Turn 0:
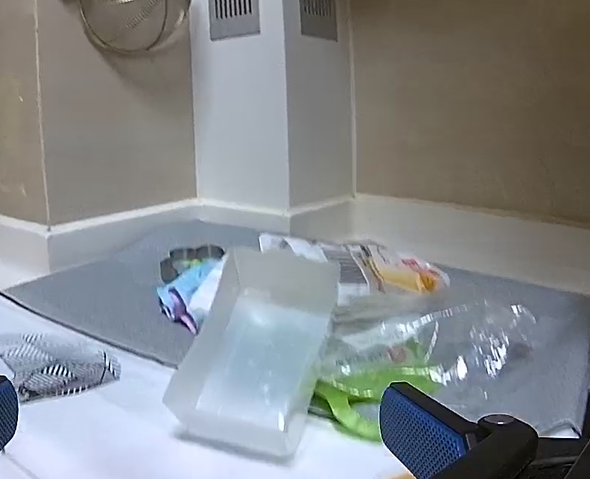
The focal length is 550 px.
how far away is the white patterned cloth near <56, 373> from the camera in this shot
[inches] 13.3 in
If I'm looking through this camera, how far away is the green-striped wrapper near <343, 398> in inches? 12.5 in
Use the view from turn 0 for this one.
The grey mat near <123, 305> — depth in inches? 18.8 in
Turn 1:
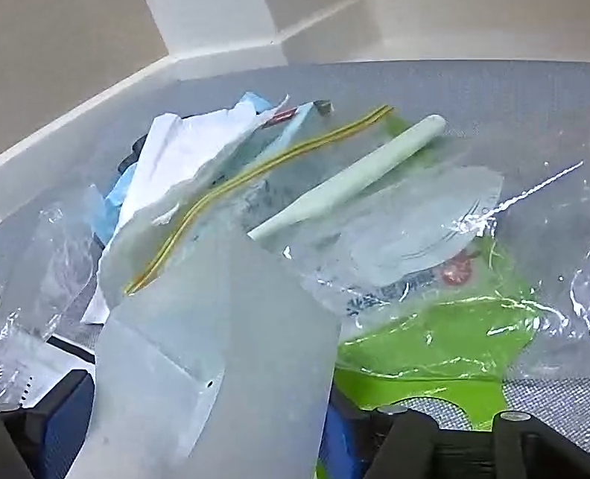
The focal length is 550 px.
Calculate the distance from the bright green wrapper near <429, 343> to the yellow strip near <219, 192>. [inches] 4.4 in
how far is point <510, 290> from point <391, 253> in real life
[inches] 1.7 in
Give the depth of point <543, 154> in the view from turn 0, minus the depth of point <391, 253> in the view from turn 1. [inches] 16.3 in
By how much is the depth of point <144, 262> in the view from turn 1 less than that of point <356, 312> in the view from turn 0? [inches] 5.4 in
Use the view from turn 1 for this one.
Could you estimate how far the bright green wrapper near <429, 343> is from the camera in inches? 6.7 in
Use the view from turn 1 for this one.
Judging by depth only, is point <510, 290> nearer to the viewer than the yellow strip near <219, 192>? yes
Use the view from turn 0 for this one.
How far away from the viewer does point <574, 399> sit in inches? 10.7 in
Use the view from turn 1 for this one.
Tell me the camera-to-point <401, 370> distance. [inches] 6.8 in
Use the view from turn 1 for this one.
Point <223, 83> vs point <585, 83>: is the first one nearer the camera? no
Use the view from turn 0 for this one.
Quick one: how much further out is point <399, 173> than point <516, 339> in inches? 15.1 in
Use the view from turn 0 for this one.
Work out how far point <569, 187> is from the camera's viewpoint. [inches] 23.2 in
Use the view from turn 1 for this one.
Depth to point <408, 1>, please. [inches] 19.5 in
